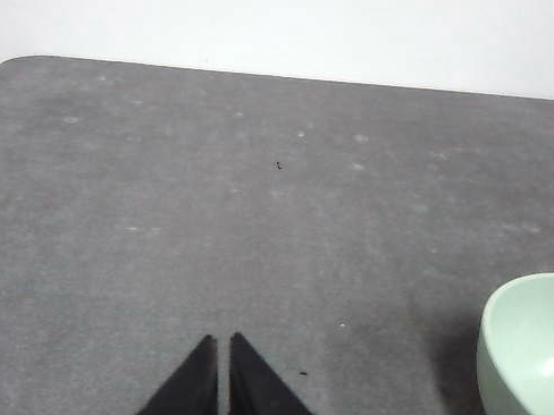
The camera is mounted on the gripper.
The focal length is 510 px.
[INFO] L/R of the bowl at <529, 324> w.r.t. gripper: right
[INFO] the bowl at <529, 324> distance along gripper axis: 12.8 centimeters
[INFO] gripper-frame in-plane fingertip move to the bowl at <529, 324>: right: 15.7 centimeters, down: 7.1 centimeters
